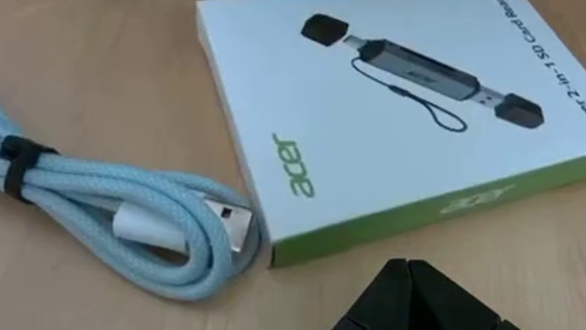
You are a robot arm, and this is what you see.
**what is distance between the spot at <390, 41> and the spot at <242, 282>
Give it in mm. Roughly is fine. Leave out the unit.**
87

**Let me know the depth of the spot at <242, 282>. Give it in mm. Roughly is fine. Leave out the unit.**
109

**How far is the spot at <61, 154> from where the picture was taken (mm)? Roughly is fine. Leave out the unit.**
127

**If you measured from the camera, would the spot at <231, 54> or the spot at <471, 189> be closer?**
spot at <471, 189>

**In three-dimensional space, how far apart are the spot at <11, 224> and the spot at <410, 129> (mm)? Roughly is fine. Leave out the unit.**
102

